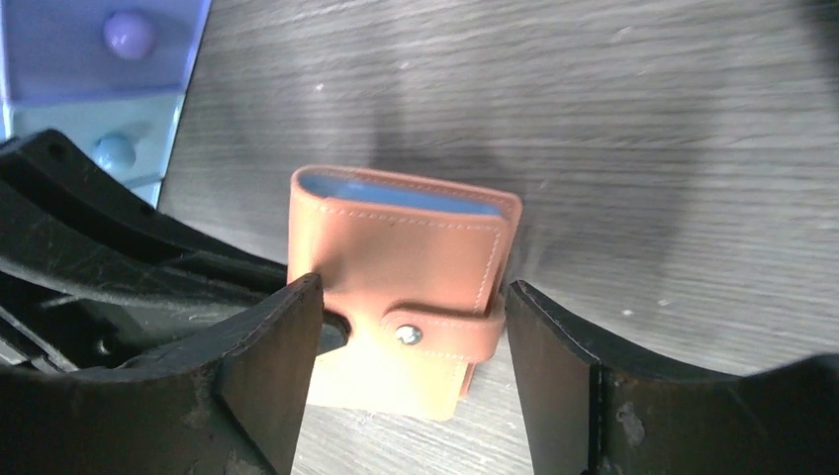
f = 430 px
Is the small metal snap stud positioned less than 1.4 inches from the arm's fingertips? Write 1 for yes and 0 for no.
1
